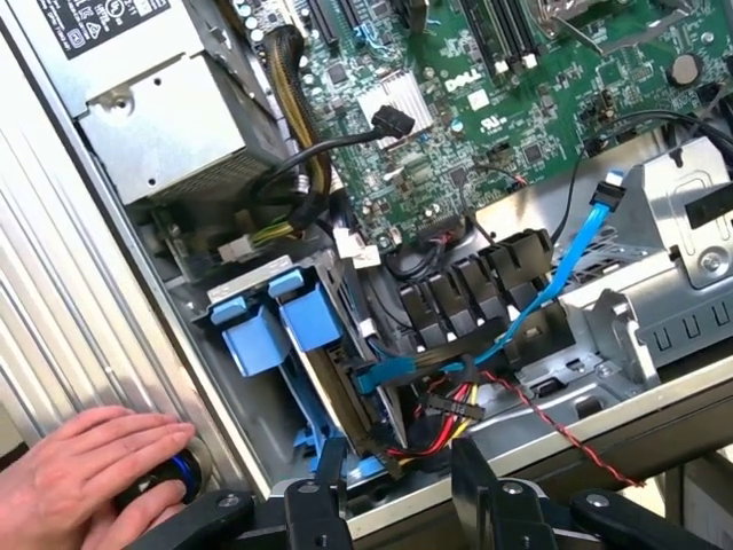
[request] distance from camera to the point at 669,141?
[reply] roughly 35.8 cm
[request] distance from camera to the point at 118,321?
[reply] roughly 38.8 cm
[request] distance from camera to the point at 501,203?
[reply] roughly 36.5 cm
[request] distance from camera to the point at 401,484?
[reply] roughly 23.3 cm
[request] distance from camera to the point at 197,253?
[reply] roughly 23.2 cm
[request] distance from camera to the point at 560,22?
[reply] roughly 31.5 cm
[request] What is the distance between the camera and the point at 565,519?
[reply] roughly 9.2 cm
